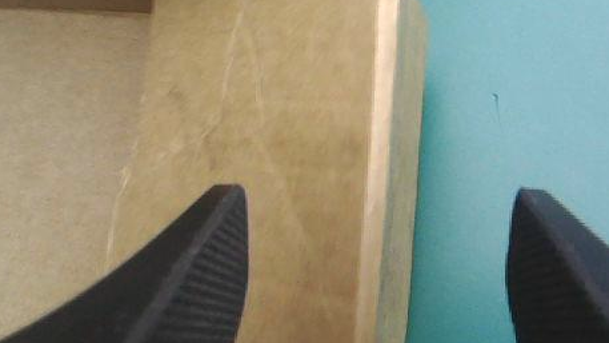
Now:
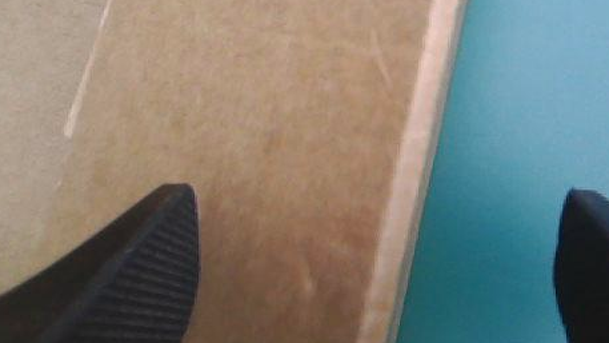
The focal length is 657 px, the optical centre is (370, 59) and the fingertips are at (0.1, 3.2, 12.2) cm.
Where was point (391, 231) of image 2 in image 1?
[365, 296]
